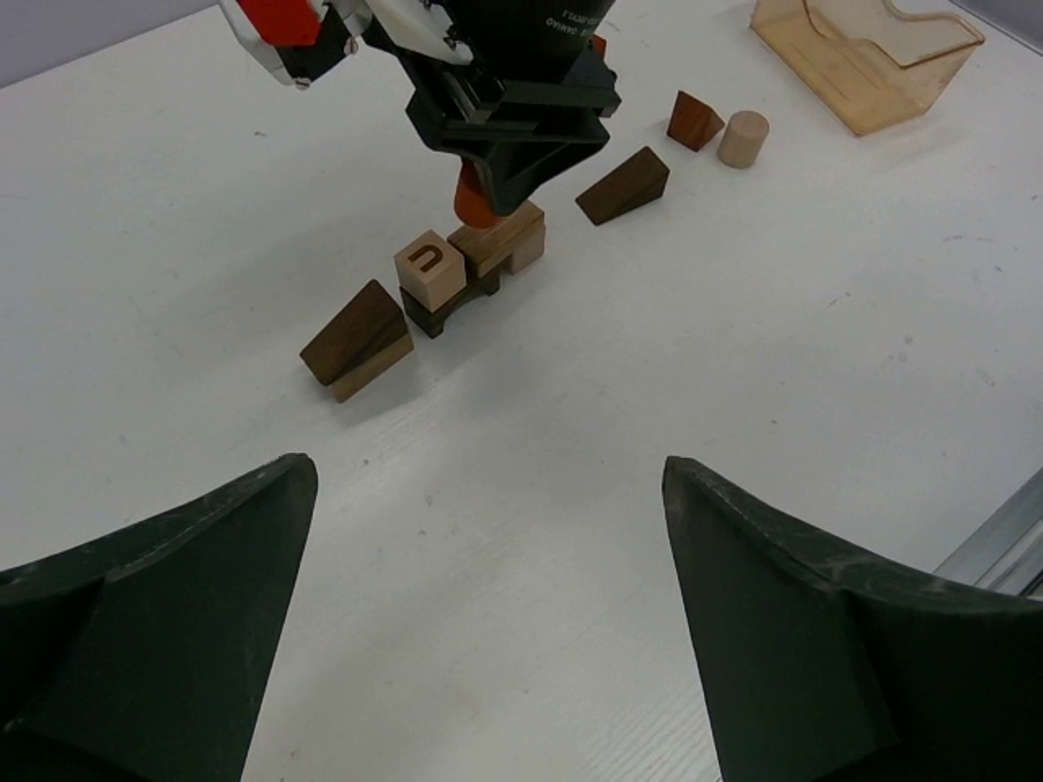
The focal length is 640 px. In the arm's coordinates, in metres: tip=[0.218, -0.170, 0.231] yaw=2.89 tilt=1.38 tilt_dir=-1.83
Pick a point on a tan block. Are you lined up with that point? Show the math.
Tan block: at (432, 272)
Going straight down, the gripper lands at: (488, 622)
Gap right in the image ≈ -0.036 m
Gap up in the image ≈ 0.182 m
Image right, in the arm's axes = (cos(yaw), sin(yaw)) = (cos(2.89), sin(2.89)) = (-0.969, 0.249)
Image up, in the arm's axes = (-sin(yaw), cos(yaw)) = (-0.249, -0.969)
Move = gap right * image right + gap up * image up = -0.036 * (-0.969, 0.249) + 0.182 * (-0.249, -0.969) = (-0.010, -0.185) m
Target = tip + move = (0.218, -0.170) + (-0.010, -0.185) = (0.208, -0.355) m
Length of the move = sqrt((-0.010)^2 + (-0.185)^2) = 0.185 m
Lined up (within 0.02 m)? 0.185 >= 0.02, so no
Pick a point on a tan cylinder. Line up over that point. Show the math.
Tan cylinder: at (747, 129)
Going straight down, the gripper lands at: (488, 622)
Gap right in the image ≈ 0.182 m
Gap up in the image ≈ 0.340 m
Image right, in the arm's axes = (cos(yaw), sin(yaw)) = (cos(2.89), sin(2.89)) = (-0.969, 0.249)
Image up, in the arm's axes = (-sin(yaw), cos(yaw)) = (-0.249, -0.969)
Move = gap right * image right + gap up * image up = 0.182 * (-0.969, 0.249) + 0.340 * (-0.249, -0.969) = (-0.261, -0.284) m
Target = tip + move = (0.218, -0.170) + (-0.261, -0.284) = (-0.043, -0.454) m
Length of the move = sqrt((-0.261)^2 + (-0.284)^2) = 0.386 m
Lined up before moving (within 0.02 m)? 0.386 >= 0.02, so no
